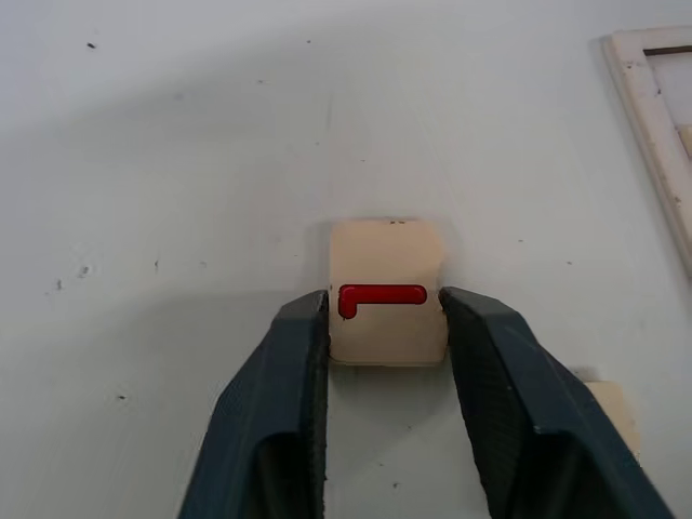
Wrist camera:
Given point column 416, row 306 and point column 303, row 138, the farther one from the lens is point column 303, row 138.
Going straight from point column 162, row 397 to point column 367, row 319 covers 50 mm.
From the viewpoint of this photo, point column 195, row 96 is 123 mm away.
Point column 271, row 207 is at a depth of 113 mm.
Along the camera's viewing axis, point column 252, row 229 is 111 mm out.
